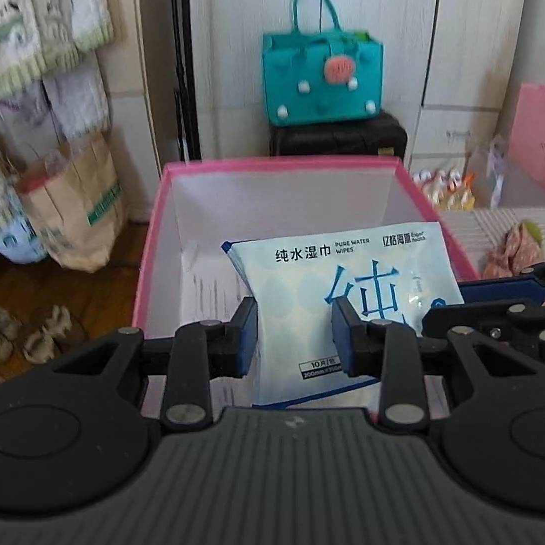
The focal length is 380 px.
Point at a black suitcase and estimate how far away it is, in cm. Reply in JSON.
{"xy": [339, 138], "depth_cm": 90.6}
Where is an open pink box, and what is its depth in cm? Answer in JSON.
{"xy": [291, 168], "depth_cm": 31.3}
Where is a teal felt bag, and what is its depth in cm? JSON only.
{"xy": [324, 76], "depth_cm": 83.7}
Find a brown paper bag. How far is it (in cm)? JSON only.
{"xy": [78, 211], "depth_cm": 90.4}
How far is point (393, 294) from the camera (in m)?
0.176
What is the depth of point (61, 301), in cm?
105.6
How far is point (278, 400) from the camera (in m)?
0.139
